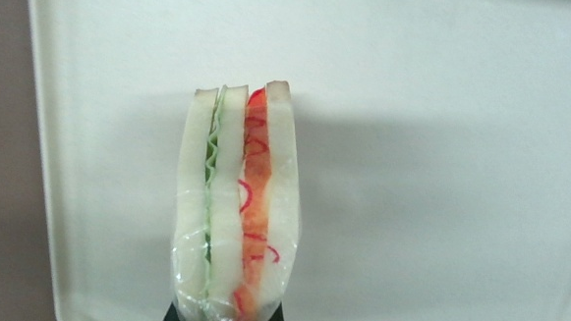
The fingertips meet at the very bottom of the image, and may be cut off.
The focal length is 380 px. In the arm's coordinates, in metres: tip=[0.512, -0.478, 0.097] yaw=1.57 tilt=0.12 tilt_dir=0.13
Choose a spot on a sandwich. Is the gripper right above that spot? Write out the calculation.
Sandwich: pixel (234, 238)
Where the gripper would land: (230, 305)
Error right in the image ≈ 0.004 m
Error up in the image ≈ 0.044 m
Image right, in the arm's axes = (cos(yaw), sin(yaw)) = (cos(1.57), sin(1.57)) = (0.001, 1.000)
Image up, in the arm's axes = (-sin(yaw), cos(yaw)) = (-1.000, 0.001)
Move = error right × image right + error up × image up = 0.004 × (0.001, 1.000) + 0.044 × (-1.000, 0.001) = (-0.044, 0.004) m
Goal = tip + move = (0.512, -0.478) + (-0.044, 0.004) = (0.468, -0.474) m
Distance to move = √((-0.044)² + 0.004²) = 0.044 m
Lined up (within 0.02 m)? 0.044 ≥ 0.02, so no
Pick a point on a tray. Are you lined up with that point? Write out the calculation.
Tray: pixel (433, 140)
Where the gripper would land: (230, 305)
Error right in the image ≈ 0.125 m
Error up in the image ≈ 0.053 m
Image right, in the arm's axes = (cos(yaw), sin(yaw)) = (cos(1.57), sin(1.57)) = (0.001, 1.000)
Image up, in the arm's axes = (-sin(yaw), cos(yaw)) = (-1.000, 0.001)
Move = error right × image right + error up × image up = 0.125 × (0.001, 1.000) + 0.053 × (-1.000, 0.001) = (-0.053, 0.125) m
Goal = tip + move = (0.512, -0.478) + (-0.053, 0.125) = (0.459, -0.353) m
Distance to move = √((-0.053)² + 0.125²) = 0.136 m
Lined up (within 0.02 m)? 0.136 ≥ 0.02, so no
